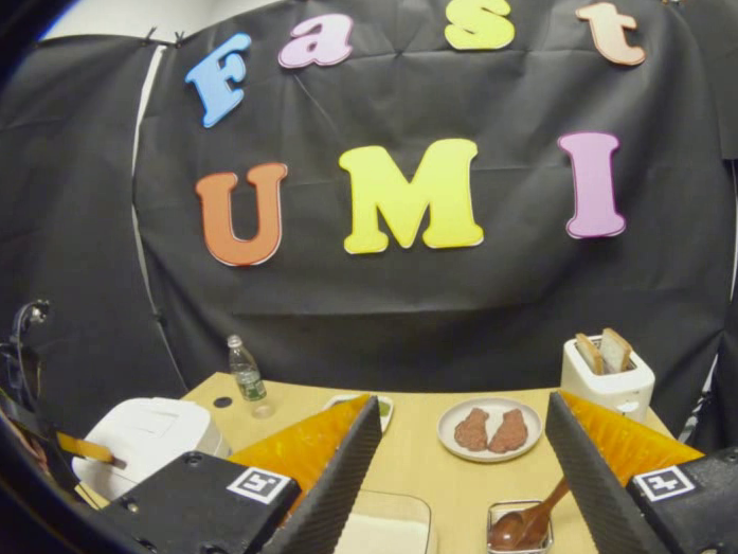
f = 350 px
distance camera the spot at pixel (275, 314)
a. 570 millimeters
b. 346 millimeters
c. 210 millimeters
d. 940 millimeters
d
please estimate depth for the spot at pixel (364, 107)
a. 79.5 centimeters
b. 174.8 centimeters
a
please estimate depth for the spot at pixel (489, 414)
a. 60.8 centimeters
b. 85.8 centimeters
a
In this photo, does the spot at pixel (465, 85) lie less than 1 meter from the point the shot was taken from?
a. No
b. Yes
b
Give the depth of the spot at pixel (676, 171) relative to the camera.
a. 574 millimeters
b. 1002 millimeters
a
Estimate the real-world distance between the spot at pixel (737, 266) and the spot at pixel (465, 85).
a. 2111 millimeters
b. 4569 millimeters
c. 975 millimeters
c
